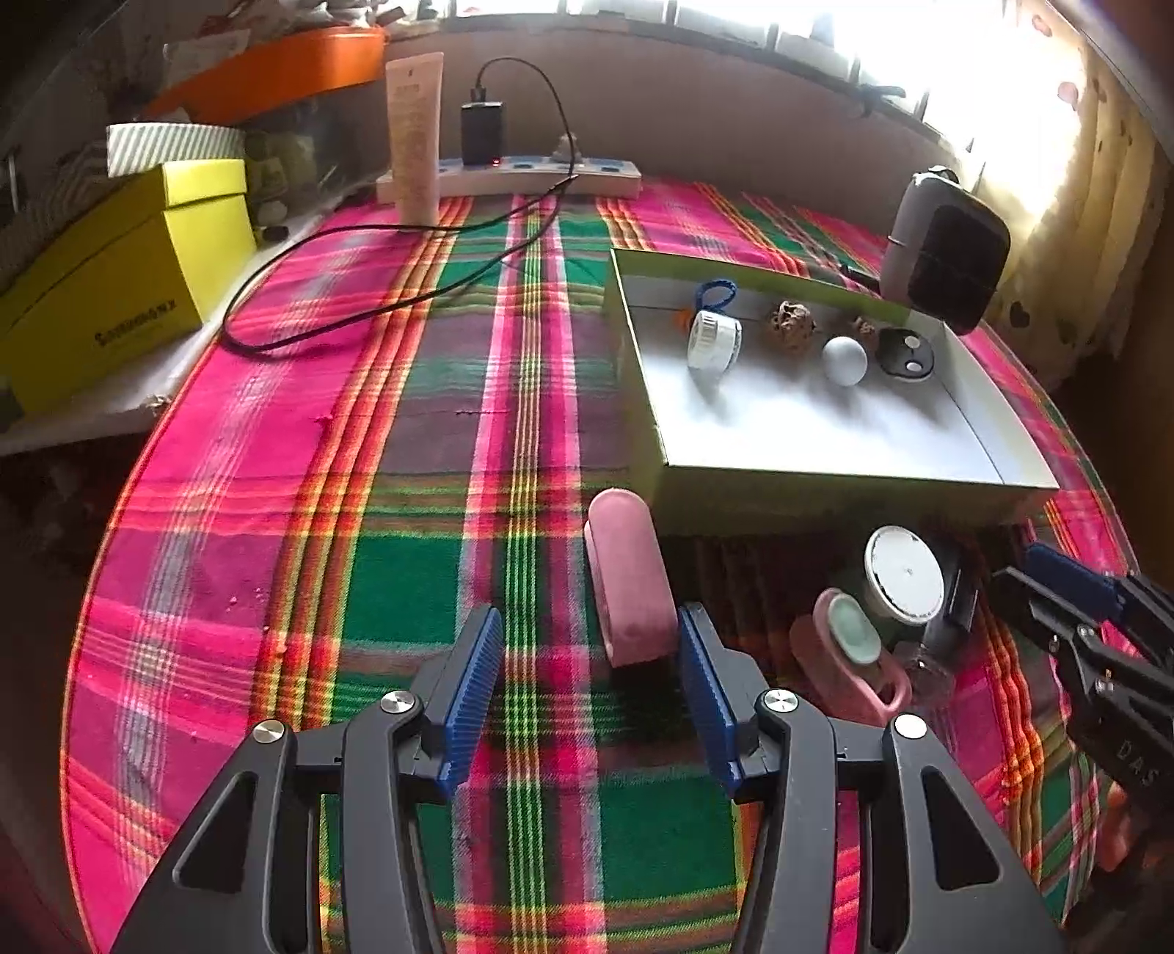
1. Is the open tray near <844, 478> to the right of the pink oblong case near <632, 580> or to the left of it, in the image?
right
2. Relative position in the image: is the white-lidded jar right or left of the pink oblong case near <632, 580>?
right
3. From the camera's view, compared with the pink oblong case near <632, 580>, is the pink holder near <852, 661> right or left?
right
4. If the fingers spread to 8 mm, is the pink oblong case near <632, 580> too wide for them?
yes
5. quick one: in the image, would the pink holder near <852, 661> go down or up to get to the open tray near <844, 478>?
up
